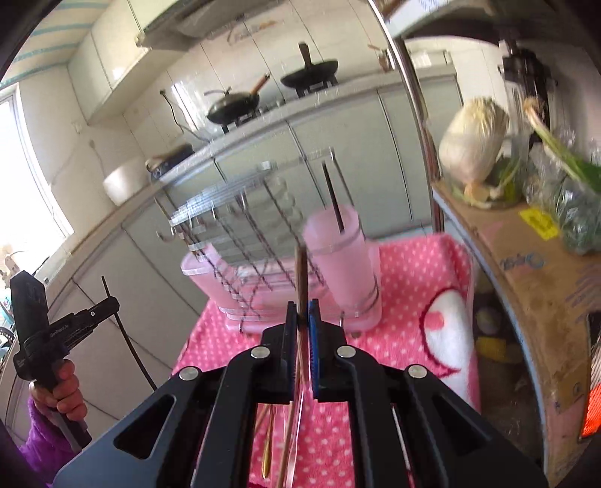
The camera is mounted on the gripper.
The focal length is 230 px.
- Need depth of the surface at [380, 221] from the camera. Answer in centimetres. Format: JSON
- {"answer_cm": 110.8}
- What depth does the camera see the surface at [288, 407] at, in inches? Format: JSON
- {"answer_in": 9.9}
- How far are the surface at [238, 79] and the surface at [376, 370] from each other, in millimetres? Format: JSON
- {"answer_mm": 1647}
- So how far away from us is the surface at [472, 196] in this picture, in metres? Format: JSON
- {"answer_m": 0.334}
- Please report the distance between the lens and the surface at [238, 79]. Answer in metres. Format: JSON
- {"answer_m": 1.179}
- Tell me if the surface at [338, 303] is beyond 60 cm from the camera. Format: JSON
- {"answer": false}
